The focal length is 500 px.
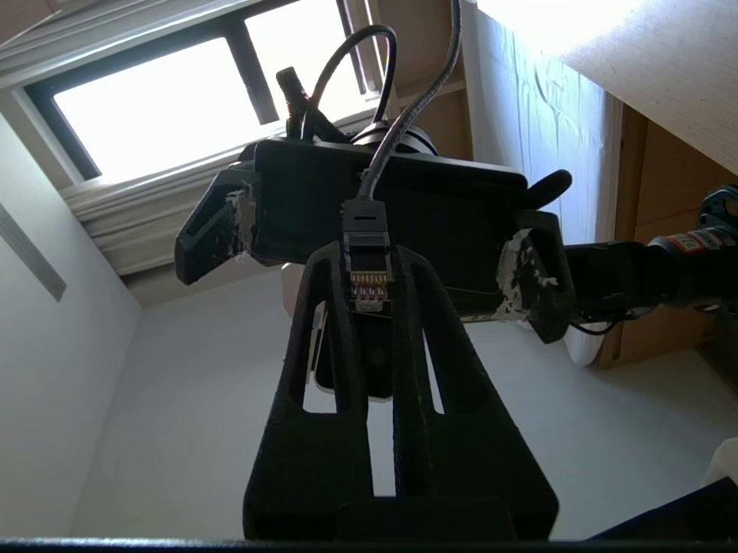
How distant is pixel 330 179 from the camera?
0.725ft

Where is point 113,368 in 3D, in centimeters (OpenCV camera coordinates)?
(-160.1, 57.4, 294.8)

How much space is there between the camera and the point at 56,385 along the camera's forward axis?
8.027ft

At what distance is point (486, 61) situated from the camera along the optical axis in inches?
82.15

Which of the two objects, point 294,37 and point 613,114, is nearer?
point 613,114

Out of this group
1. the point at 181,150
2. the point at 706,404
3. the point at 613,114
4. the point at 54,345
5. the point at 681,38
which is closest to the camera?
the point at 681,38

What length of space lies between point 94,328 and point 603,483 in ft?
9.010

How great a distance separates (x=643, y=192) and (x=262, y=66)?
2.124 metres

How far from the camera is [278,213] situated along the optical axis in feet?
0.725

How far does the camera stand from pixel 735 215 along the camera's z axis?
1.942ft

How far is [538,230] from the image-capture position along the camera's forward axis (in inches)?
7.65

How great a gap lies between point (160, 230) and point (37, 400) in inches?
48.97

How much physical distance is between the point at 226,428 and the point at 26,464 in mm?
927

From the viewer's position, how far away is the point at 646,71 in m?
0.574

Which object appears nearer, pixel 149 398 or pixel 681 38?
pixel 681 38

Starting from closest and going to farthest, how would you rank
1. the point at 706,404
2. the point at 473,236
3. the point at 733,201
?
the point at 473,236 < the point at 733,201 < the point at 706,404

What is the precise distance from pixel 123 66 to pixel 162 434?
204.2 cm

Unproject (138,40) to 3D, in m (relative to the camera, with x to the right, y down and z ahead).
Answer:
(-1.196, -1.226, 2.457)

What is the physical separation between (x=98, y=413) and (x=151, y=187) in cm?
136.3

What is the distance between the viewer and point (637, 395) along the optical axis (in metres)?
2.080

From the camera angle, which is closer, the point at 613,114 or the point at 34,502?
the point at 613,114

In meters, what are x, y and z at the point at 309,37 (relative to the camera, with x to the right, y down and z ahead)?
(-0.331, -1.297, 2.660)

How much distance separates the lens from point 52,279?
2.599 meters
